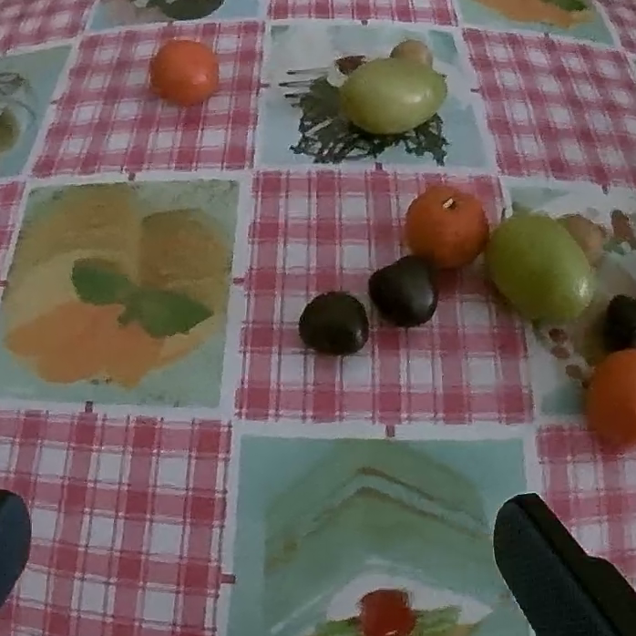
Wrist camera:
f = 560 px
Q: If you convert top-origin pixel y to y-up coordinates using y' = height - y, which has the smaller y', the orange @ (630, 394) or the green fruit @ (538, 266)?
A: the orange
Q: From which side should air be blown at the orange @ (630, 394) to move it away from the photo's middle, right or left?
A: left
